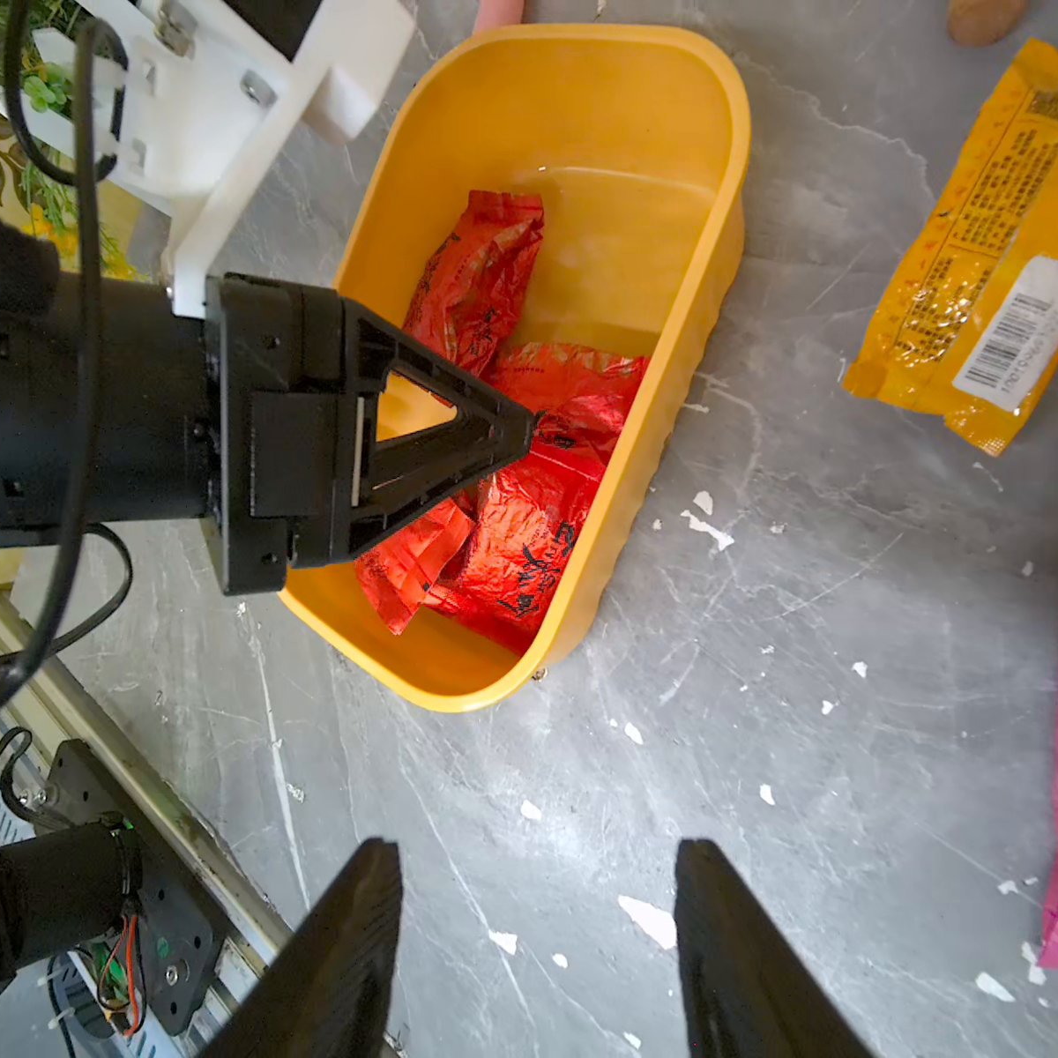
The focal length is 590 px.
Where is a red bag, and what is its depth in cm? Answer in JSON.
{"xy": [470, 295], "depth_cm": 26.6}
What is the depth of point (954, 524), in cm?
20.8
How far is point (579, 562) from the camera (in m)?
0.194
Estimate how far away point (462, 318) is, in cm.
26.7
